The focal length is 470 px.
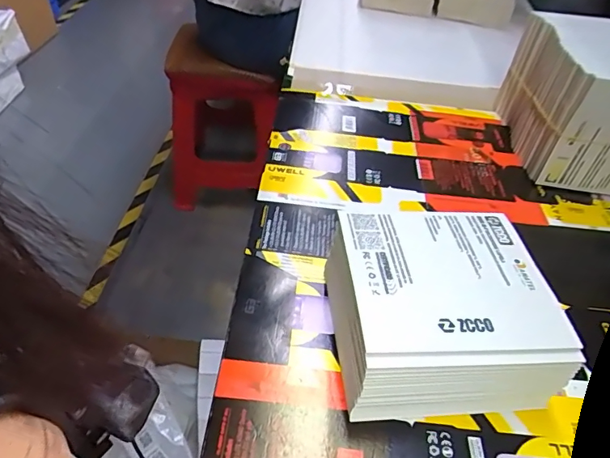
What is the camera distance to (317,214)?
395 mm

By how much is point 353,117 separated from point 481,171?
0.149 metres

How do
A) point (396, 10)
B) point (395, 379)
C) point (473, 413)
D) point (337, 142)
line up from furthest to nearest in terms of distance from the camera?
1. point (396, 10)
2. point (337, 142)
3. point (473, 413)
4. point (395, 379)

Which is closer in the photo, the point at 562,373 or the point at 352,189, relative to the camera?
the point at 562,373

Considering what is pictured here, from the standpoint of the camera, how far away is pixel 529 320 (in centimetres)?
26.6

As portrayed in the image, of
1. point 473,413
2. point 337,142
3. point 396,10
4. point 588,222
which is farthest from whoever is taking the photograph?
point 396,10

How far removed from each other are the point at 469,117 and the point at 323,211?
0.805ft

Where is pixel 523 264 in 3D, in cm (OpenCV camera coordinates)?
(13.9, 2.2, 29.9)

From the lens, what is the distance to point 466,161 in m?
0.474

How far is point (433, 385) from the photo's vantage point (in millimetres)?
257

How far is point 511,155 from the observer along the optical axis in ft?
1.570

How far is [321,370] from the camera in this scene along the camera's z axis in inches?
11.50

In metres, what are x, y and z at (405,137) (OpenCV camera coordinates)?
(0.107, -0.097, 0.502)

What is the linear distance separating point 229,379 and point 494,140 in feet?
1.269

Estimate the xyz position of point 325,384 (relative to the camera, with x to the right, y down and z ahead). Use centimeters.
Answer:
(1.2, 9.4, 28.5)

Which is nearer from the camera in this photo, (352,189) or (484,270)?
(484,270)

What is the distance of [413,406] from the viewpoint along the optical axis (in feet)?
0.875

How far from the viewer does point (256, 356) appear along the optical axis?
11.59 inches

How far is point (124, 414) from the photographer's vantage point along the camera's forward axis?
223 mm

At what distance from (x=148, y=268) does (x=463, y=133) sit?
1.009 m

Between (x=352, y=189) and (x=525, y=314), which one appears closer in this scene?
(x=525, y=314)

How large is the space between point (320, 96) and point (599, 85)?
280 mm

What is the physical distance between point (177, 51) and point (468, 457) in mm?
1359
